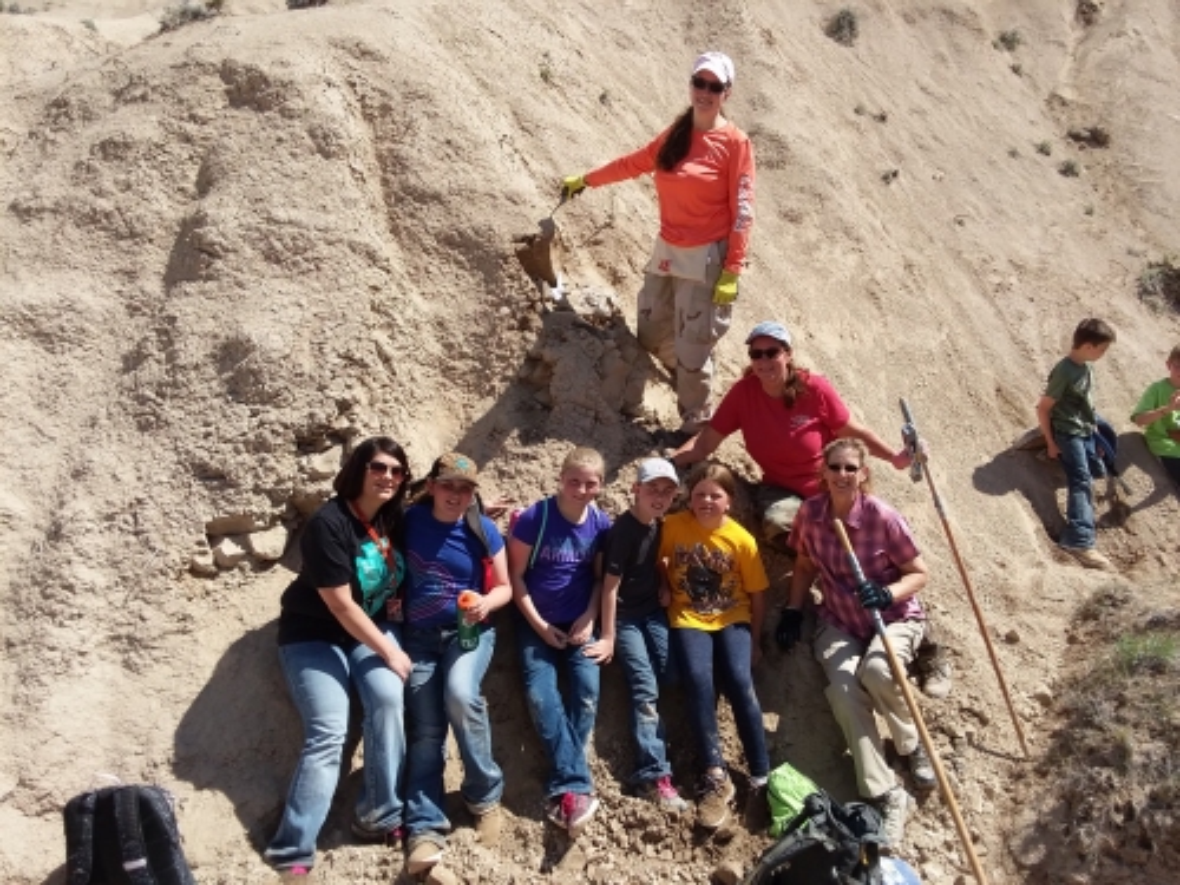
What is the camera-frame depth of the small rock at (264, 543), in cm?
507.0
